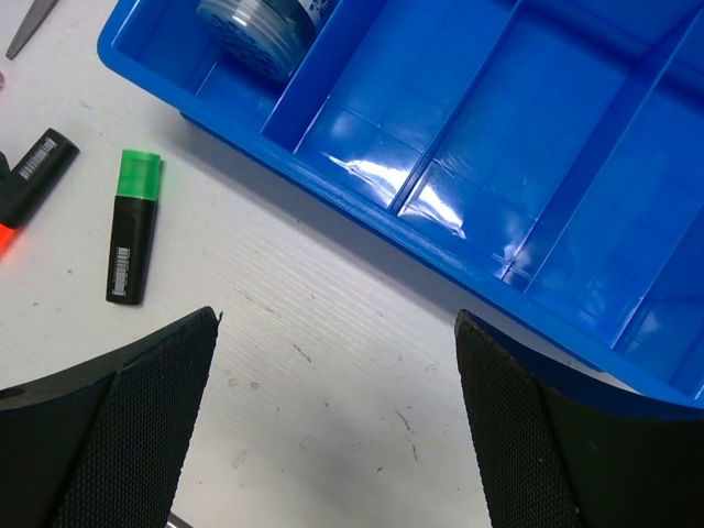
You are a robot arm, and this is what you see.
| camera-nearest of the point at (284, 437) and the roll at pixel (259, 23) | The roll at pixel (259, 23) |
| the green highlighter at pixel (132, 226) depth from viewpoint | 289 mm |
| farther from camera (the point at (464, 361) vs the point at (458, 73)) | The point at (458, 73) |
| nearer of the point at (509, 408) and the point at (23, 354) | The point at (509, 408) |
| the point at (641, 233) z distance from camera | 271 mm |
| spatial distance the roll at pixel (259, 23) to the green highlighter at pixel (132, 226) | 154 mm |
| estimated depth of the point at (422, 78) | 285 mm |
